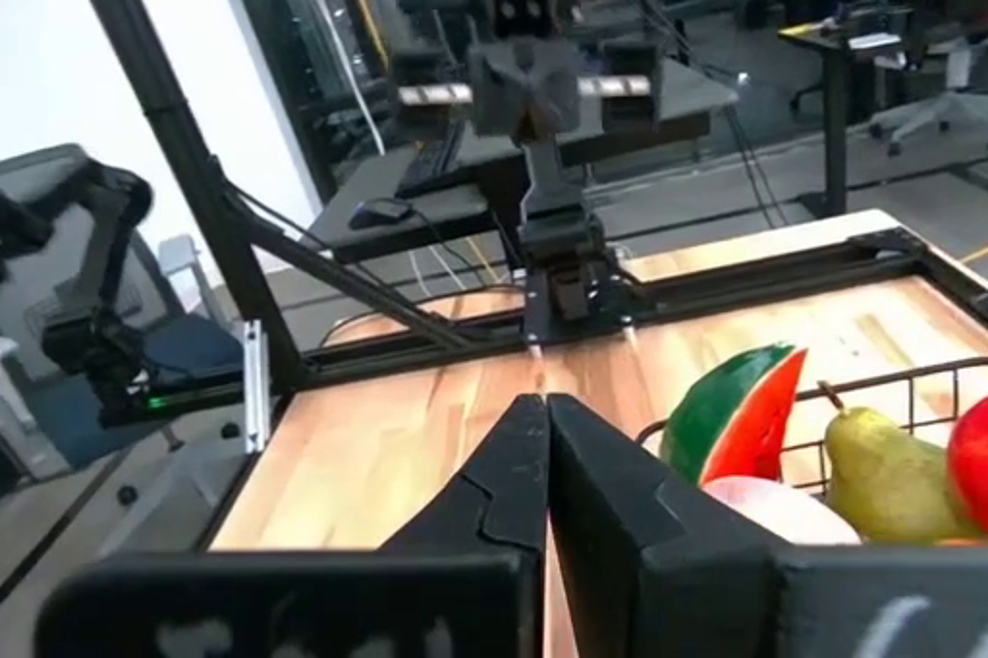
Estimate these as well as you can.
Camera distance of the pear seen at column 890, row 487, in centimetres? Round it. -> It's roughly 31 cm from the lens.
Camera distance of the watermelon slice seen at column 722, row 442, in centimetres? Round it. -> It's roughly 31 cm from the lens.
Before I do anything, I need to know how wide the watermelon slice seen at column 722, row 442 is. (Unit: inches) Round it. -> Maybe 2 in.
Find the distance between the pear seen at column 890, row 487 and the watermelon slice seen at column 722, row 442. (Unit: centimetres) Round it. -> Approximately 9 cm.
